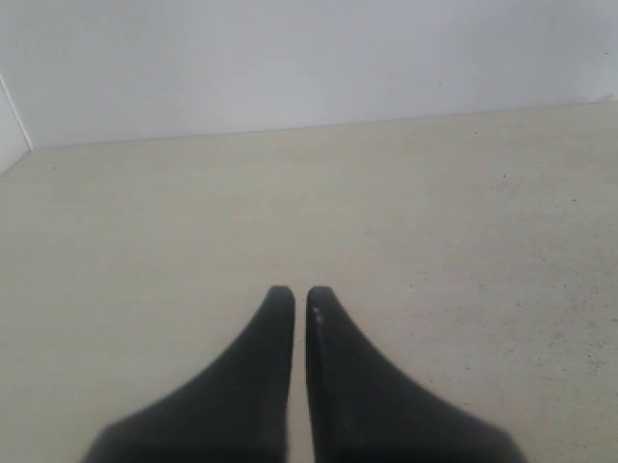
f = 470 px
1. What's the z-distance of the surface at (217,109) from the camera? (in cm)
66.5 centimeters
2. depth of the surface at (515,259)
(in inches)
15.1 inches
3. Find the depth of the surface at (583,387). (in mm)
287 millimeters
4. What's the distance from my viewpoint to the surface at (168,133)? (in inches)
26.9 inches
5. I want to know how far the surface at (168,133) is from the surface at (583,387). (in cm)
57.9 centimeters
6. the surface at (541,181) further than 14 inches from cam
yes
